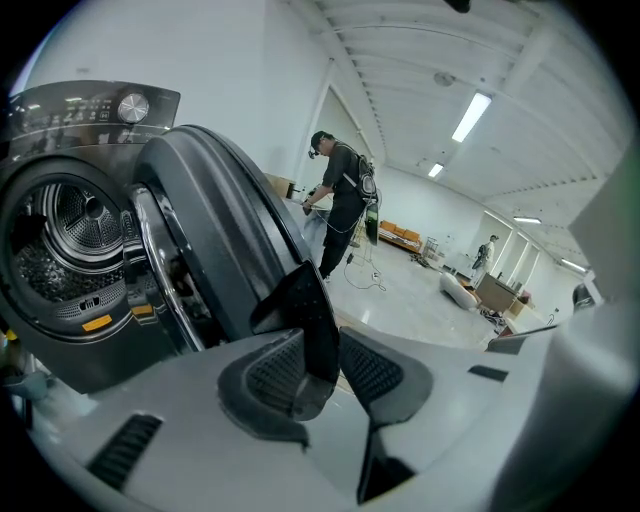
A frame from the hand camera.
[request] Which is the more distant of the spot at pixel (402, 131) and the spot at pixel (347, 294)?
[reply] The spot at pixel (402, 131)
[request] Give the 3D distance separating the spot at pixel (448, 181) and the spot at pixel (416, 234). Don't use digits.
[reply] Two hundred five centimetres
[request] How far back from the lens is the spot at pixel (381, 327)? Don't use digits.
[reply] One hundred thirty-three centimetres
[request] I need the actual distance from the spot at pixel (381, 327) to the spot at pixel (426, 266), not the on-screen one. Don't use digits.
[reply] Three hundred sixty-seven centimetres
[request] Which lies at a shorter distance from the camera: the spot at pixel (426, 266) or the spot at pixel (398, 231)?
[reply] The spot at pixel (426, 266)
